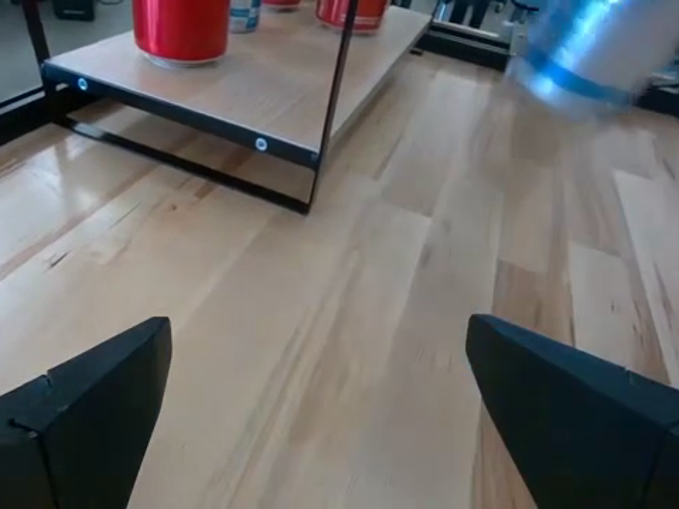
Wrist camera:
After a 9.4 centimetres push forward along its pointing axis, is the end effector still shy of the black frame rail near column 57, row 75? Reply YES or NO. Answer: YES
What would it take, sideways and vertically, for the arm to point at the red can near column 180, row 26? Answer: left by 7.8 centimetres and up by 9.7 centimetres
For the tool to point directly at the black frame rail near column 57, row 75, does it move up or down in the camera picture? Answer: up
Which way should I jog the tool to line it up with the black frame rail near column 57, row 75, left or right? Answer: left
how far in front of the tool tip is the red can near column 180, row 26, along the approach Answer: 23.6 centimetres
